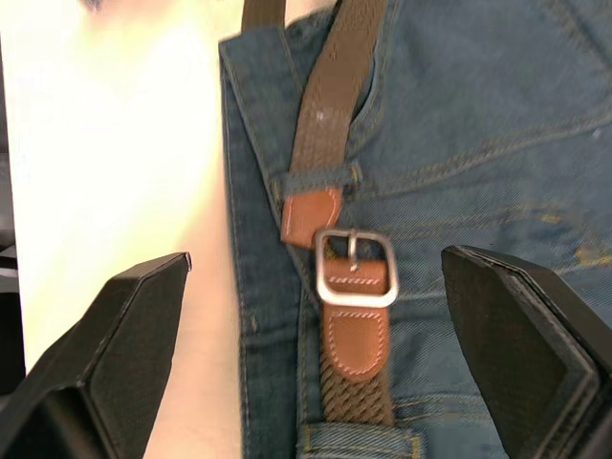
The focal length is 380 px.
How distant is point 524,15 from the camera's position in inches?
10.56

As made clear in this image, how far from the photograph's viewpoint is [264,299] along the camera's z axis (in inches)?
7.36

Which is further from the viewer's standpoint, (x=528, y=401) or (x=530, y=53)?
(x=530, y=53)

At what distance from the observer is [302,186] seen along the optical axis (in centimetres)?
19.9

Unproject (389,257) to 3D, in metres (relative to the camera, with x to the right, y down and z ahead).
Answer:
(0.040, 0.014, 0.179)

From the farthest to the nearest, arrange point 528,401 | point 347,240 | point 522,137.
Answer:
1. point 522,137
2. point 347,240
3. point 528,401

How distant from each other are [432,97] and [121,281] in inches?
8.69

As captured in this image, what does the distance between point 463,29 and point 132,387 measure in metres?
0.293

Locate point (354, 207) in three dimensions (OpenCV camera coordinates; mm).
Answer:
(27, -11, 207)

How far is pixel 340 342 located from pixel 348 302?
17mm

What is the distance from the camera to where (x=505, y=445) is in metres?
0.070

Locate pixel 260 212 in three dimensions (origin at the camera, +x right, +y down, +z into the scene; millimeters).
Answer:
(-24, -8, 208)

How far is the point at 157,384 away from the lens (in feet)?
0.258

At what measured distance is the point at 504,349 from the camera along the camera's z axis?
0.070 meters

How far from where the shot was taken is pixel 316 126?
0.210m

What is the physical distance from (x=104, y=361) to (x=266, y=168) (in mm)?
160

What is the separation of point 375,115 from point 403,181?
4.5 cm

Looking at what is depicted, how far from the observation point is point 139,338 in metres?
0.070

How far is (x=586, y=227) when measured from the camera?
0.697 feet

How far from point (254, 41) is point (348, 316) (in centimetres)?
17.8

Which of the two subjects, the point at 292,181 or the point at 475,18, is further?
the point at 475,18

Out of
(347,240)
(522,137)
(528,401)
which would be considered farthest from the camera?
(522,137)

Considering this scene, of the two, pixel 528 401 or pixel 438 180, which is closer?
pixel 528 401
